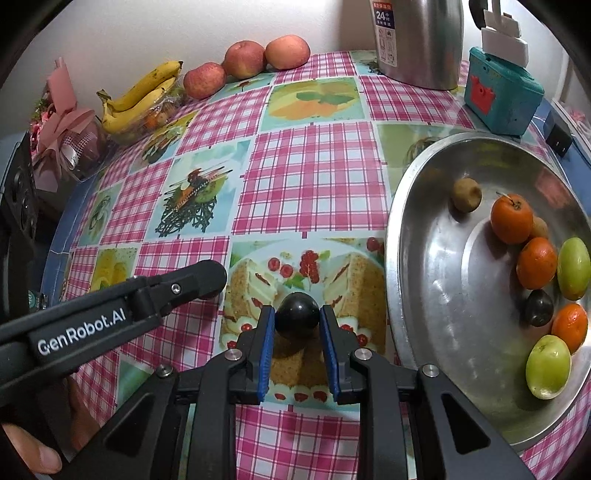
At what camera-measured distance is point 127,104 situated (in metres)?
0.284

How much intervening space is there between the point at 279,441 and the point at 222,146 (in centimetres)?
27.7

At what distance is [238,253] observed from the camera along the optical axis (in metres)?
0.167

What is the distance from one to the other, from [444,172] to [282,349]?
0.163 m

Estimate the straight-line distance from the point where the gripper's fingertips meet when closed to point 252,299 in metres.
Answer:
0.037

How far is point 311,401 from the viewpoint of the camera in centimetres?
11.7

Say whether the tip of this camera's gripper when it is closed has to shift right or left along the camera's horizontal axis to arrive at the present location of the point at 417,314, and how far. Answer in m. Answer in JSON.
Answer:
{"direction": "right", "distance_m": 0.067}

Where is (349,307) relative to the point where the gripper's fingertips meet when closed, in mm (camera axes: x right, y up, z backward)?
(32, 4, -4)

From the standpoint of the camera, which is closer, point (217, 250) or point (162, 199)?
point (217, 250)

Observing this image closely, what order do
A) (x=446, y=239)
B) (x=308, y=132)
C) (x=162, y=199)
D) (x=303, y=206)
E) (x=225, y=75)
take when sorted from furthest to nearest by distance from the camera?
(x=225, y=75), (x=162, y=199), (x=308, y=132), (x=303, y=206), (x=446, y=239)

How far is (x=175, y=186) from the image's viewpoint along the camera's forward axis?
0.737 feet

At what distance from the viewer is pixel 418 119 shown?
172 millimetres

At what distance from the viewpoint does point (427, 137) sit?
0.162 meters

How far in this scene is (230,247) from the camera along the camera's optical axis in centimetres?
17.1

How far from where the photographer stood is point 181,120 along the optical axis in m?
0.293

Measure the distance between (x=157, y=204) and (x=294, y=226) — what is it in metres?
0.174

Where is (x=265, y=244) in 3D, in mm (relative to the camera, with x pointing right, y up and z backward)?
(-21, 7, -163)

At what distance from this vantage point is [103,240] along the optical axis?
0.239m

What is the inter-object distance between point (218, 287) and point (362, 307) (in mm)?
91

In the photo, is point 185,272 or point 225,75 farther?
point 225,75

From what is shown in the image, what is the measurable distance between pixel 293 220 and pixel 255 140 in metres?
0.113

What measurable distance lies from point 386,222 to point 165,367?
0.151 meters

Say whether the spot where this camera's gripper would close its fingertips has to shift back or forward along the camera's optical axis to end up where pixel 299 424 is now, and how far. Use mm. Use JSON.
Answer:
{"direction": "back", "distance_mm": 18}

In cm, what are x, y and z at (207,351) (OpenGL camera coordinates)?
(-6.3, -7.1, -14.5)

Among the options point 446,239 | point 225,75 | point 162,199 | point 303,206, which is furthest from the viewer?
point 225,75

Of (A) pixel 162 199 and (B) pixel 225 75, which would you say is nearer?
(A) pixel 162 199

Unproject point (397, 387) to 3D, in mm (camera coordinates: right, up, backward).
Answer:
(34, -44, -59)
